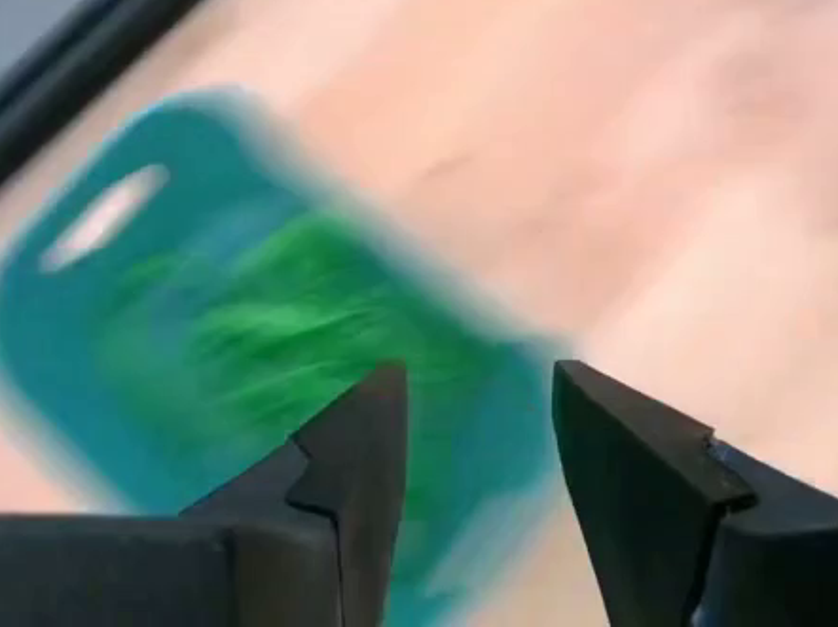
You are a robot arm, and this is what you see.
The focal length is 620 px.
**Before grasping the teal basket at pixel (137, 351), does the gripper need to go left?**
Yes

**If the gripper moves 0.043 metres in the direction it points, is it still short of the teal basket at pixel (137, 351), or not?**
Yes

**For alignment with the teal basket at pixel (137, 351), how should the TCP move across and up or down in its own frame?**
0.110 metres to the left, then 0.036 metres down

